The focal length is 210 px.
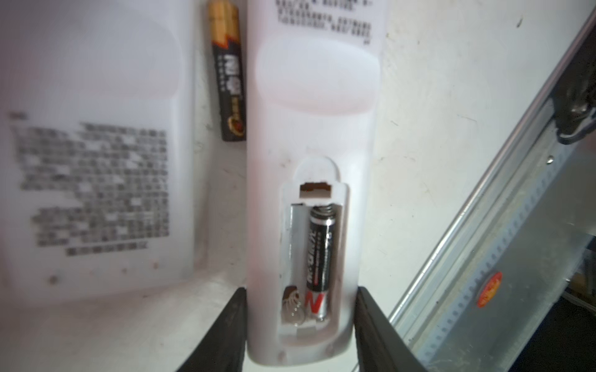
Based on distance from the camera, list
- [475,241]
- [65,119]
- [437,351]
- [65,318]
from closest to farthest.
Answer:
[65,119] → [65,318] → [475,241] → [437,351]

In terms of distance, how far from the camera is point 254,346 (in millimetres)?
81

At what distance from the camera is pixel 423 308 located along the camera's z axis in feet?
0.697

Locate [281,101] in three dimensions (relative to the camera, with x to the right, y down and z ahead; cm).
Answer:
(-0.6, -2.5, 6.8)

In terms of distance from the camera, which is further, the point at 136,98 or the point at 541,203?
the point at 541,203

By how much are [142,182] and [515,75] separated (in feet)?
0.823

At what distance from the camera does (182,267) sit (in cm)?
7.9

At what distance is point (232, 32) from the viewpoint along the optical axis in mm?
72

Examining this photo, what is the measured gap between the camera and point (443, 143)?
14.9cm

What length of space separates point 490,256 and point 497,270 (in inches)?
1.73

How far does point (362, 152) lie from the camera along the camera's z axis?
77mm

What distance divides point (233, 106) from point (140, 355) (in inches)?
4.68

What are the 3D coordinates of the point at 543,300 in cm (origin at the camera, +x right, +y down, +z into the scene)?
(48.5, 22.0, 41.7)

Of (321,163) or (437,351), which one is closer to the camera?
(321,163)

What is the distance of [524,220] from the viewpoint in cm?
25.1

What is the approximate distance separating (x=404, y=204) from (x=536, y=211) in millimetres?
247

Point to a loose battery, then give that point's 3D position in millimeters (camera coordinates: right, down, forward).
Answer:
[227,73], at (-26, -36, 74)

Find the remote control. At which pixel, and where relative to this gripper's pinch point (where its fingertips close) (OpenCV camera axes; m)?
[309, 129], offset (0.004, -0.068, -0.023)

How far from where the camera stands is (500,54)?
14.8cm
